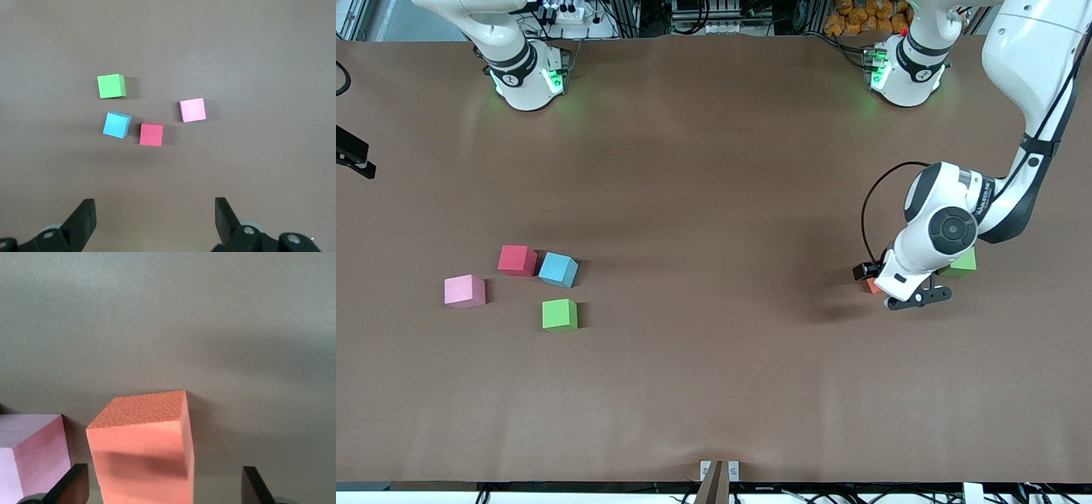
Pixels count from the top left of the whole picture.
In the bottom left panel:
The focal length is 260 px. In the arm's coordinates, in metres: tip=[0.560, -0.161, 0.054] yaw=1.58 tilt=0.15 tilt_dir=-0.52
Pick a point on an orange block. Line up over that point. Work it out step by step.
Orange block: pixel (142, 451)
Going straight down, the gripper lands at: (165, 478)
Gap right in the picture ~ -0.013 m
Gap up in the picture ~ 0.020 m
Picture right, in the arm's axes = (cos(yaw), sin(yaw)) = (cos(1.58), sin(1.58)) = (-0.009, 1.000)
Picture up, in the arm's axes = (-sin(yaw), cos(yaw)) = (-1.000, -0.009)
Move = gap right * picture right + gap up * picture up = -0.013 * (-0.009, 1.000) + 0.020 * (-1.000, -0.009) = (-0.020, -0.013) m
Target = tip + move = (0.560, -0.161) + (-0.020, -0.013) = (0.540, -0.174) m
Distance to move = sqrt((-0.020)**2 + (-0.013)**2) = 0.024 m
Lined up already (within 0.02 m)? 0.024 >= 0.02, so no
